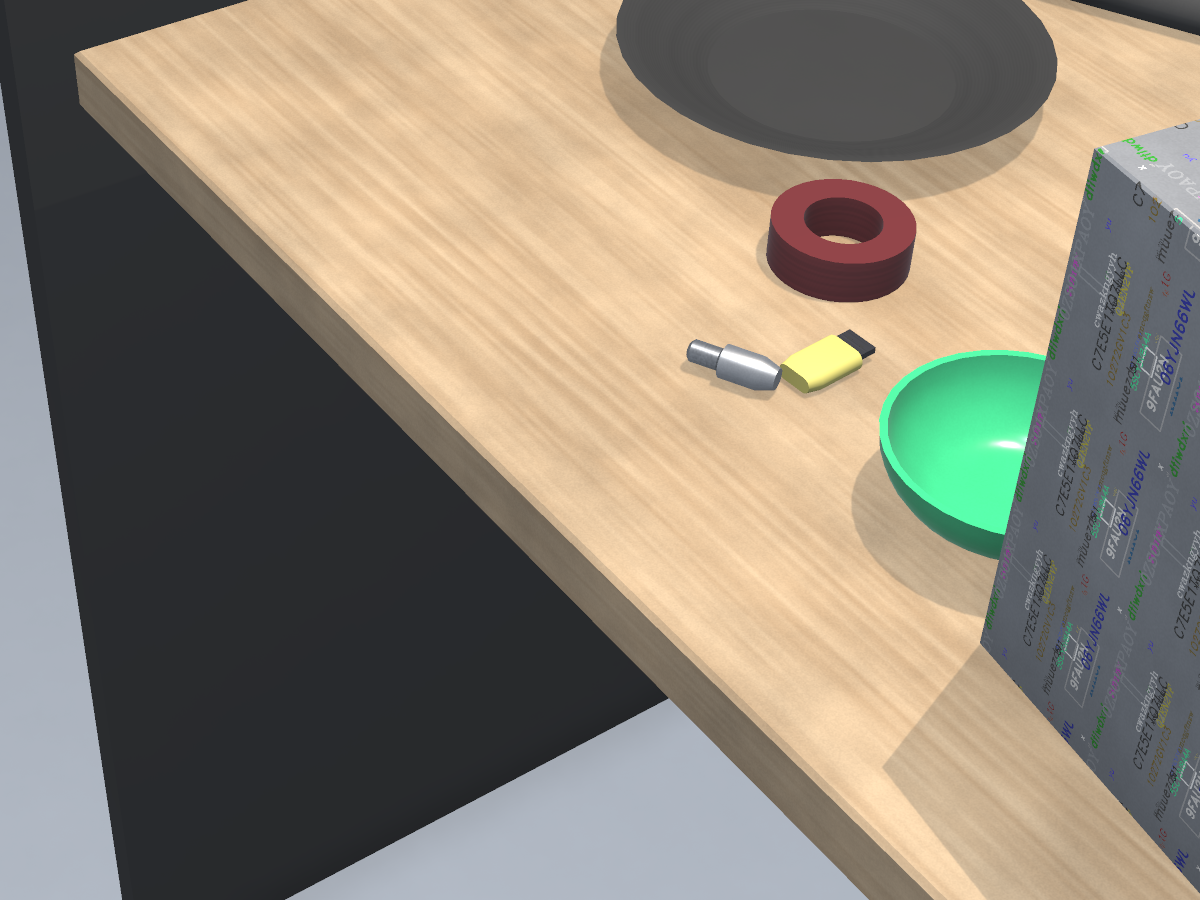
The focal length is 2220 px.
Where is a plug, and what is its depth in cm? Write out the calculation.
Location: (736, 365)
Endpoints: (687, 348), (780, 379)
Apparent span = sqrt((780 - 687)^2 + (379 - 348)^2) = 98 px
Real span ≈ 3.7 cm
Distance from the camera = focal length * real span / apparent span = 2220 * 3.7 / 98 = 83.8 cm
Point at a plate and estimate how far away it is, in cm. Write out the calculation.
Location: (844, 71)
Endpoints: (639, 81), (1055, 81)
Apparent span = 1055 - 639 = 416 px
Real span ≈ 18.2 cm
Distance from the camera = focal length * real span / apparent span = 2220 * 18.2 / 416 = 97.1 cm
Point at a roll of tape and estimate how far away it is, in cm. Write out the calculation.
Location: (835, 261)
Endpoints: (769, 232), (912, 249)
Apparent span = sqrt((912 - 769)^2 + (249 - 232)^2) = 144 px
Real span ≈ 5.6 cm
Distance from the camera = focal length * real span / apparent span = 2220 * 5.6 / 144 = 86.3 cm
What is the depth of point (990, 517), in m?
0.78
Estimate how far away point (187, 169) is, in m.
0.93
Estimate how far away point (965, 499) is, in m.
0.79
